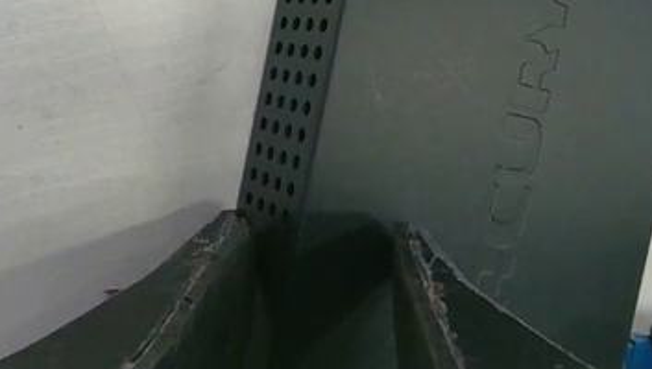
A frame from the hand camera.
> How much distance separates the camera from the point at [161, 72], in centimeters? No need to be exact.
15 cm.
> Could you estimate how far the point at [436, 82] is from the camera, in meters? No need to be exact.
0.15 m.
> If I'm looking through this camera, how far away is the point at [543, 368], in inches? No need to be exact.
3 in.
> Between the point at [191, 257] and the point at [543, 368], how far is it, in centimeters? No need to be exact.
6 cm.
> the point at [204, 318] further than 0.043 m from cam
Yes.
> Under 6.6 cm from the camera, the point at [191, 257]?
No.
